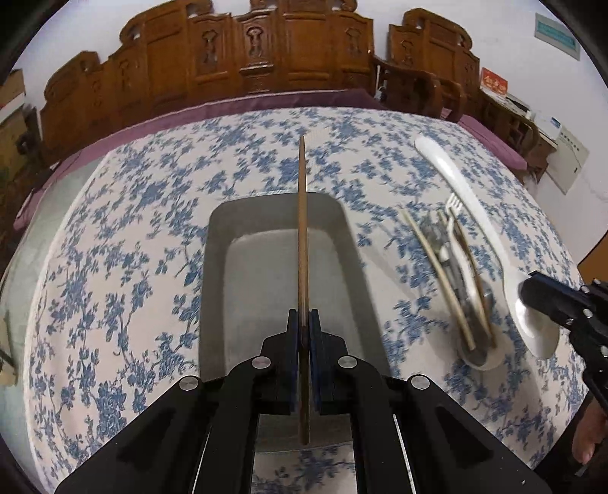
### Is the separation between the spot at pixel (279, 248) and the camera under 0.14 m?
no

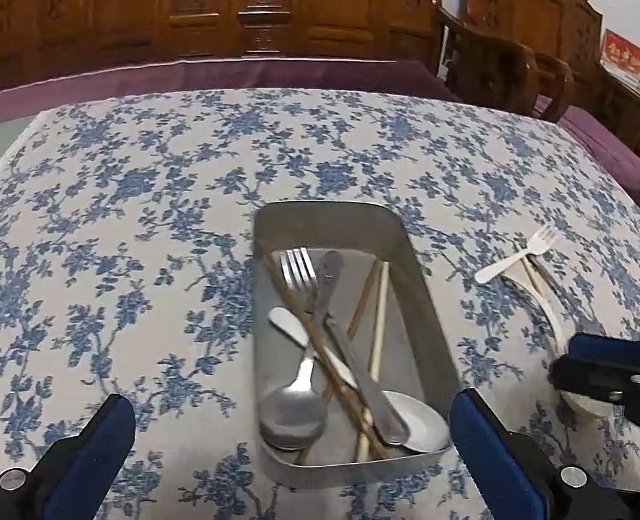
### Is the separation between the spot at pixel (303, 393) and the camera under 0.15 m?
no

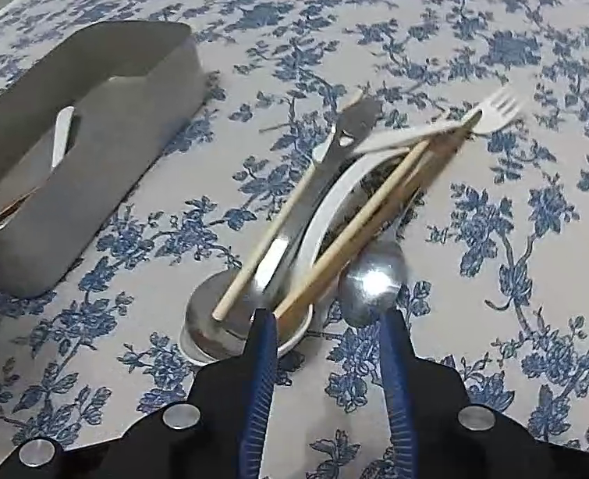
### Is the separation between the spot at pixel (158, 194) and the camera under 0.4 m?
yes

